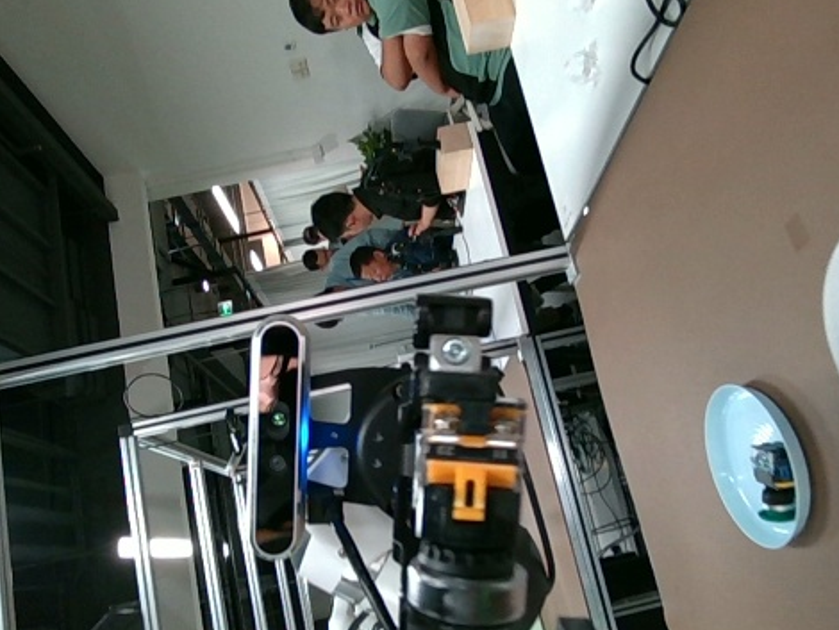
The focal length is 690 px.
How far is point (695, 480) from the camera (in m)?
0.99
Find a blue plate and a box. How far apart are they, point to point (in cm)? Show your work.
Blue plate: at (741, 422), depth ≈ 79.1 cm
Box: at (482, 20), depth ≈ 140.9 cm
Gap in the image plane ≈ 81.9 cm
Depth gap = 140.9 − 79.1 = 61.8 cm
Total distance = √(gap in the image plane² + depth gap²) = √(81.9² + 61.8²) = 102.6 cm
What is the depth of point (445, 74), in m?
2.51
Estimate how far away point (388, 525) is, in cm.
40.9
